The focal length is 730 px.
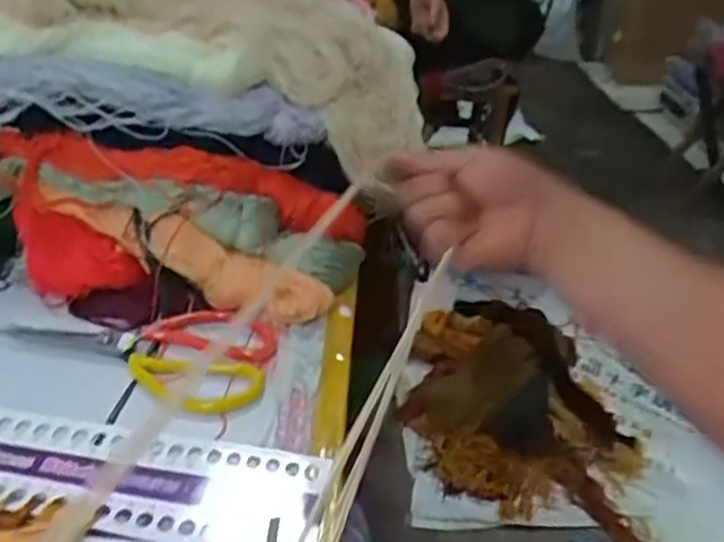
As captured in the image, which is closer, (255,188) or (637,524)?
(255,188)

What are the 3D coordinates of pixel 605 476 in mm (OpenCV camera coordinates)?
(421, 355, 1262)

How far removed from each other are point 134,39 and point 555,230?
16.18 inches

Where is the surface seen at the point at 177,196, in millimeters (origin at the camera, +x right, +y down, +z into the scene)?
(-160, -65, 633)

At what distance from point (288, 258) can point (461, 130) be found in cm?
150.5

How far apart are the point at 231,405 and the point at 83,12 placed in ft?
1.300

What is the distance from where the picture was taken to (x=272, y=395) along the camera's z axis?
0.546 m

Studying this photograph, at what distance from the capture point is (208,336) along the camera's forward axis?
0.595 m

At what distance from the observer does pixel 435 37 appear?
142.7cm

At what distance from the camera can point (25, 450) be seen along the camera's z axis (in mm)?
482

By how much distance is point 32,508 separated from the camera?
440 mm

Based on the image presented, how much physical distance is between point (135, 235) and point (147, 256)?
0.92 inches

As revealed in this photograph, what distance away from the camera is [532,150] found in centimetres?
260.8

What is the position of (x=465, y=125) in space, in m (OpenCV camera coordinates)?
(0.285, -0.401, 2.018)

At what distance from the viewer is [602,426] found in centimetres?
135.6

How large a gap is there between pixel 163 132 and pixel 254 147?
8.2 centimetres

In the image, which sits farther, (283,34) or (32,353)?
(283,34)

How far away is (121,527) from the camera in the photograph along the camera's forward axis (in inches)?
17.34

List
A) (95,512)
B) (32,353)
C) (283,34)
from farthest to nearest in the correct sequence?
1. (283,34)
2. (32,353)
3. (95,512)

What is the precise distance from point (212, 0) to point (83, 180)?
210 mm

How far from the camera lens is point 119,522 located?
0.443 meters

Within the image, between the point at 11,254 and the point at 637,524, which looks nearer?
the point at 11,254

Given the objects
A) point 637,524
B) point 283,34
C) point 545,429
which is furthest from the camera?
point 545,429
